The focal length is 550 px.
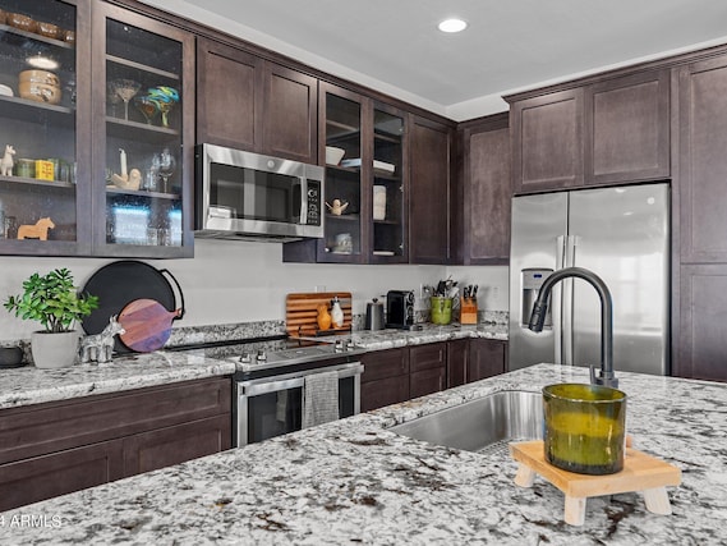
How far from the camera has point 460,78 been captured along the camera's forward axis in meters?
3.95

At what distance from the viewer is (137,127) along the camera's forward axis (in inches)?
101

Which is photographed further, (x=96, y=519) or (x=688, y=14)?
(x=688, y=14)

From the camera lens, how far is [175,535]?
2.57 ft

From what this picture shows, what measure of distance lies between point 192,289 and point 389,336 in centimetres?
123

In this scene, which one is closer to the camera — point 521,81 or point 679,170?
point 679,170

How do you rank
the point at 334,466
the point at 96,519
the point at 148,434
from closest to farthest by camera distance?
the point at 96,519
the point at 334,466
the point at 148,434

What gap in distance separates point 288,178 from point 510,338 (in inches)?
71.3

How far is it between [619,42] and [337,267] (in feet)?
7.52

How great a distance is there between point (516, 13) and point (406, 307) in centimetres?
202

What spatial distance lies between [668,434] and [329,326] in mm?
2605

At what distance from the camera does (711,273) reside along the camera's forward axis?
2922mm

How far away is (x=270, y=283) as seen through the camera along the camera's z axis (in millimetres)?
3461

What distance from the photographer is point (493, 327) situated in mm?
4080

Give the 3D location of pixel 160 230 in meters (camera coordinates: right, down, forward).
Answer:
(-0.97, -0.20, 2.64)

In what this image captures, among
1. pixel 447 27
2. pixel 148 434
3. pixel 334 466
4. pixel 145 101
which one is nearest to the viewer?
pixel 334 466

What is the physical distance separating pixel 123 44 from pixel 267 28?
956 mm

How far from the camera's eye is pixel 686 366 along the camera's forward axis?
299cm

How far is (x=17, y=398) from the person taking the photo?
71.5 inches

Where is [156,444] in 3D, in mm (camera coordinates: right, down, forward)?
(-821, 680, 2189)

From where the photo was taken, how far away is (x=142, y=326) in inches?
108

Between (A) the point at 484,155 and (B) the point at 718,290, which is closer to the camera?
(B) the point at 718,290

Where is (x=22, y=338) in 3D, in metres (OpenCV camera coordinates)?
(-1.51, 0.29, 2.46)
